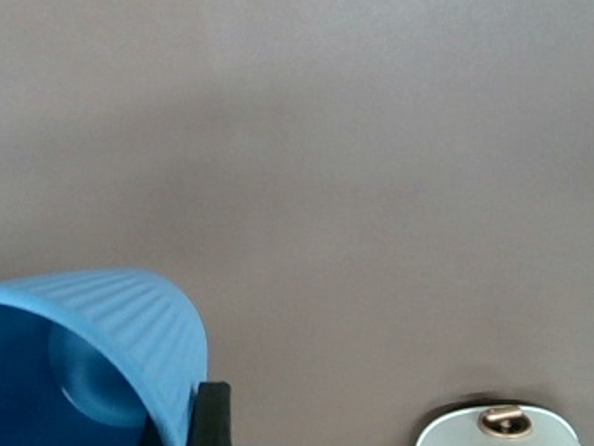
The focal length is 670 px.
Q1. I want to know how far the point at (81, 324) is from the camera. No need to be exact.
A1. 0.12 meters

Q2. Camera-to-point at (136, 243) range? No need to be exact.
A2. 0.55 meters

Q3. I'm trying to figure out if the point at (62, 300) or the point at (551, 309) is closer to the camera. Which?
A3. The point at (62, 300)

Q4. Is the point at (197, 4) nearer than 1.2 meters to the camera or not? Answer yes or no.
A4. Yes

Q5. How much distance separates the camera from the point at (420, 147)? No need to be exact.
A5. 0.53 meters

